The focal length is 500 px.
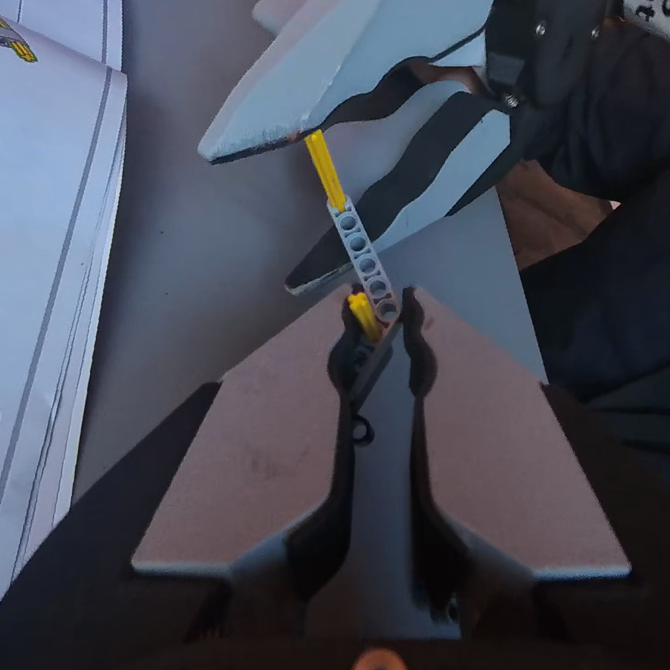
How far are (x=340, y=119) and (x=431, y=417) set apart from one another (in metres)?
0.204

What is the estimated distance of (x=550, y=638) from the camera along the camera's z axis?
0.058 meters

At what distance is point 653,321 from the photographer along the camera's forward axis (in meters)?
0.282

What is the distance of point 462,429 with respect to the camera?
8.3 centimetres

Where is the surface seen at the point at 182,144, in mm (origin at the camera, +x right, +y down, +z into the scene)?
(-54, -70, 190)

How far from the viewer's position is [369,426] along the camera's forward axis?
0.588ft

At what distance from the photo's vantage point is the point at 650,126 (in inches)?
13.35

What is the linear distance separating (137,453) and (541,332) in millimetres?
318

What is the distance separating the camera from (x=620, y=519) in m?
0.066

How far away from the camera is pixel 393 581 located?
0.160 meters

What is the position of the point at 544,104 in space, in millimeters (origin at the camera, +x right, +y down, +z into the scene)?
(79, -86, 178)

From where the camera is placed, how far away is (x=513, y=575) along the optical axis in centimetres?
6.1

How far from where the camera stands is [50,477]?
12.3 centimetres

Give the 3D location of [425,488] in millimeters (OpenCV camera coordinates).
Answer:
(14, 23, 73)
